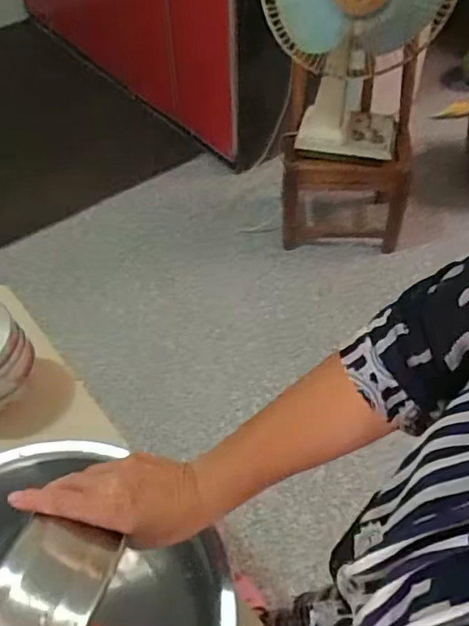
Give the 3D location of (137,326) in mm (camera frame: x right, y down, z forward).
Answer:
(-265, 38, 1527)

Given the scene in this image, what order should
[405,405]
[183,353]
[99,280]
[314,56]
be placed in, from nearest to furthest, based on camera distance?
[405,405]
[314,56]
[183,353]
[99,280]

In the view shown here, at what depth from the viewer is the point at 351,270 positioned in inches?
64.63

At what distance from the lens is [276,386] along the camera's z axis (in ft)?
4.70

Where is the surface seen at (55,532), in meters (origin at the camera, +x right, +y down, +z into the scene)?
(-0.136, 0.167, 0.418)

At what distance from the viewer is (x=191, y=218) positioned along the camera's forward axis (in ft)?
5.90

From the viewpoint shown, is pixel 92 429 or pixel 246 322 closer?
pixel 92 429

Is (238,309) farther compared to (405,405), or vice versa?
(238,309)

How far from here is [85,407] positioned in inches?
29.05

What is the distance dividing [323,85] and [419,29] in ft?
0.79

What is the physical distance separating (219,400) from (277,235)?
582mm

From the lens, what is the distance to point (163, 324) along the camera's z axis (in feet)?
5.04

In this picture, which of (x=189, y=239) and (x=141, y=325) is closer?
(x=141, y=325)

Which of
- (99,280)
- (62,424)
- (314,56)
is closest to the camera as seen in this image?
(62,424)

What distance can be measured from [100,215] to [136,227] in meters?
0.12

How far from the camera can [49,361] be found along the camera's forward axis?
76.7 centimetres

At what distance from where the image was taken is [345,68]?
1399 mm

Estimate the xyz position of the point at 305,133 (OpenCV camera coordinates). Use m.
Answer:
(0.186, -0.472, 1.495)

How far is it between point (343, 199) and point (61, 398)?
1.33 m

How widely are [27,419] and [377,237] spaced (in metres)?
1.22

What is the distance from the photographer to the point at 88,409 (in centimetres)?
73.9

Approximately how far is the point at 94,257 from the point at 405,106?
38.59 inches

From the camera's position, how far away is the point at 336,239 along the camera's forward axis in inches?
67.40
